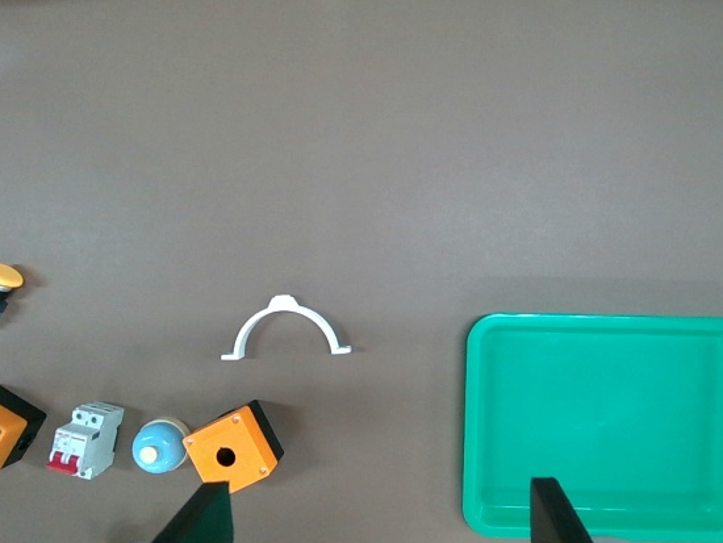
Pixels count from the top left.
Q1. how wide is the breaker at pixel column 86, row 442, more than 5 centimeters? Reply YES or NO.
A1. YES

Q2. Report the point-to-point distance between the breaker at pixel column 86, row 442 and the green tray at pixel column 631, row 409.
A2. My estimate is 62.4 centimeters.

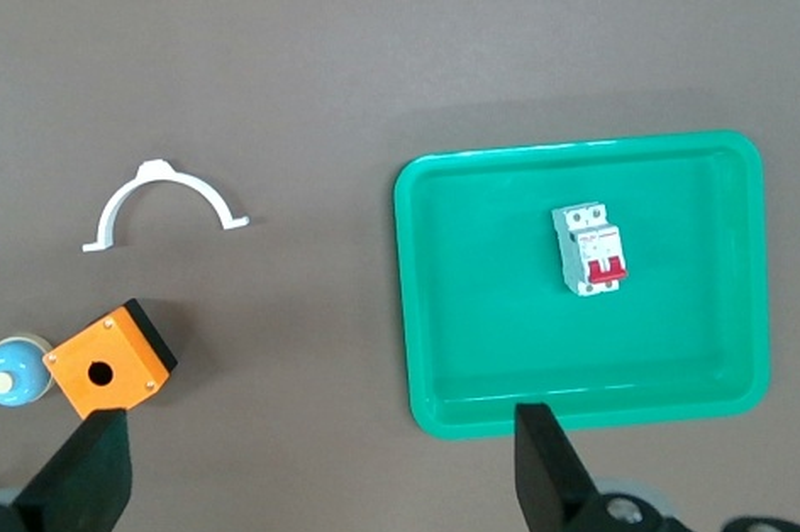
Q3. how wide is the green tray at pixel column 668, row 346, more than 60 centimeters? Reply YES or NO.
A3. NO

